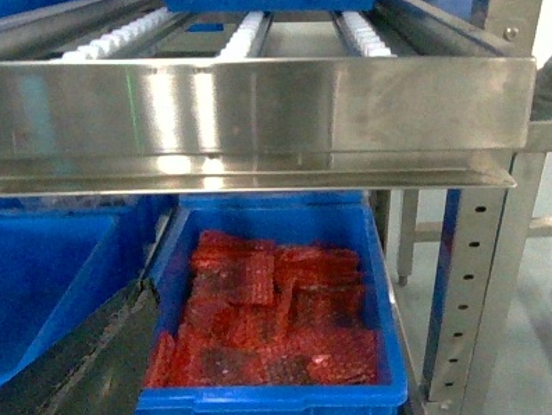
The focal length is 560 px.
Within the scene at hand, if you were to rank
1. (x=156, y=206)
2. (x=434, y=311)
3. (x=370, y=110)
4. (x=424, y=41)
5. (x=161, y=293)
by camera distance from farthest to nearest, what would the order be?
(x=156, y=206) → (x=161, y=293) → (x=434, y=311) → (x=424, y=41) → (x=370, y=110)

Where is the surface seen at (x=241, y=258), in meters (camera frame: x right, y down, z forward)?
(-0.059, 0.087, 0.992)

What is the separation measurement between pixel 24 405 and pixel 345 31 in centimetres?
70.9

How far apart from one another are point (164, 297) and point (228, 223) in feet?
0.746

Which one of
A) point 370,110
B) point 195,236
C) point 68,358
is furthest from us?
point 195,236

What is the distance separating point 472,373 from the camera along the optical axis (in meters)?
0.796

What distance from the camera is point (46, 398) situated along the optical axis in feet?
0.241

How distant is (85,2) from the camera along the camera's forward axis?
0.754m

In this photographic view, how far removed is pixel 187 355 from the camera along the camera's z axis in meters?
0.767

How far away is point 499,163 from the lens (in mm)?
402

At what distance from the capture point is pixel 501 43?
0.414 m

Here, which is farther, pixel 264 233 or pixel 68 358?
pixel 264 233

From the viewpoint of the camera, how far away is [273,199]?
103.7cm

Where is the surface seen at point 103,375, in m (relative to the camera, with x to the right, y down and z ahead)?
(-0.024, 0.023, 0.082)

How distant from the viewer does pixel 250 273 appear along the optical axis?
95.8 centimetres

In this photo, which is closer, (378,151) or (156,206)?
(378,151)

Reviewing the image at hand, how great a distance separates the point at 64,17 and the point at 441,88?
49.4 centimetres

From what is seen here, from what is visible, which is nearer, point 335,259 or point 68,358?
point 68,358

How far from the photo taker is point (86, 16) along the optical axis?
74.2 cm

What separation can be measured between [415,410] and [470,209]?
0.334 meters

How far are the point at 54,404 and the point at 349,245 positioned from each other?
99.6 cm

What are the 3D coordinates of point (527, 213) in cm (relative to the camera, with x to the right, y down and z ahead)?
(29.8, 0.8, 63.9)

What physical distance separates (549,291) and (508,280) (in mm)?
888
